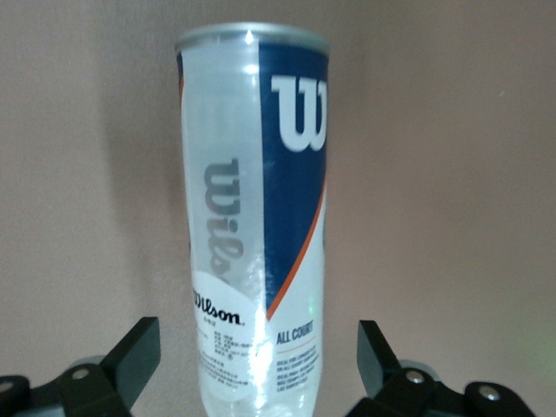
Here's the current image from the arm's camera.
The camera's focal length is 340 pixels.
Q1. To reach the can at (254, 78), how far do I go left or right, up or down, forward or back?
A. 0.000m left, 0.118m up and 0.018m back
B. 0.000m left, 0.118m down and 0.018m back
A1. A.

